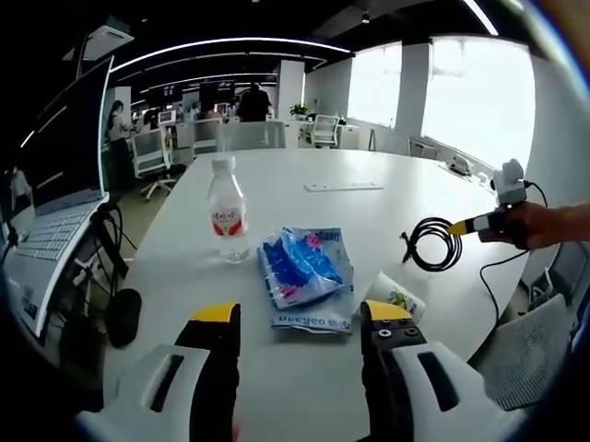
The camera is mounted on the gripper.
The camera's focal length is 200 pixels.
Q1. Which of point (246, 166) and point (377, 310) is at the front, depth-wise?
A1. Point (377, 310)

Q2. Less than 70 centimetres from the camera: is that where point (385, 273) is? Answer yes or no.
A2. Yes

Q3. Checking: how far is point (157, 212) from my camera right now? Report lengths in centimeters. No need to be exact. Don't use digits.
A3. One hundred seventy-seven centimetres

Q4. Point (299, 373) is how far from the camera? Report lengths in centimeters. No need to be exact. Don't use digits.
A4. Seventeen centimetres

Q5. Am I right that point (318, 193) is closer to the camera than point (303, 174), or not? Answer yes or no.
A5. Yes

